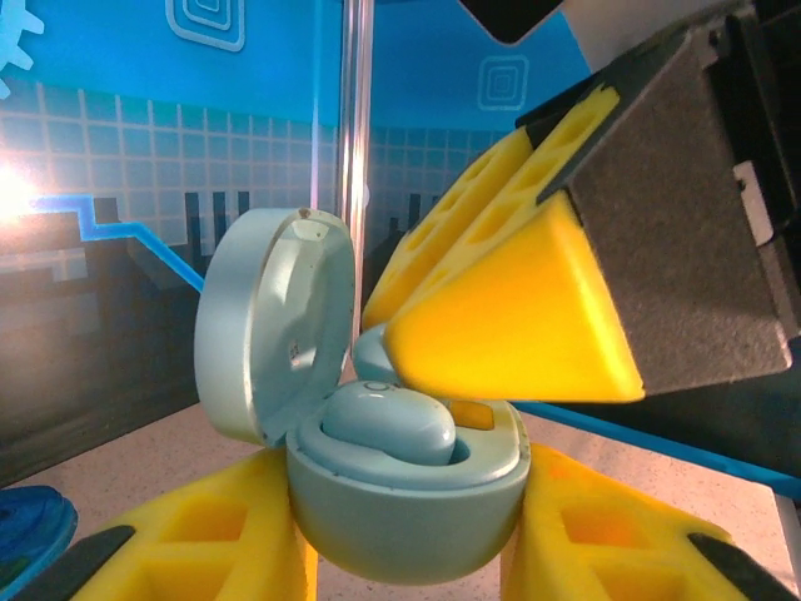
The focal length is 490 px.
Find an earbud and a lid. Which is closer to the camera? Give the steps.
Earbud: at (402, 422), depth ≈ 7.1 cm
Lid: at (290, 353), depth ≈ 9.2 cm
Compare the depths: 7.1 < 9.2
Answer: earbud
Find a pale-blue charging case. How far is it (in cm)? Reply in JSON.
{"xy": [388, 518], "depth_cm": 6.3}
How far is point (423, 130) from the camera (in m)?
0.799
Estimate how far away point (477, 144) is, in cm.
76.0
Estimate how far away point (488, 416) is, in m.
0.086
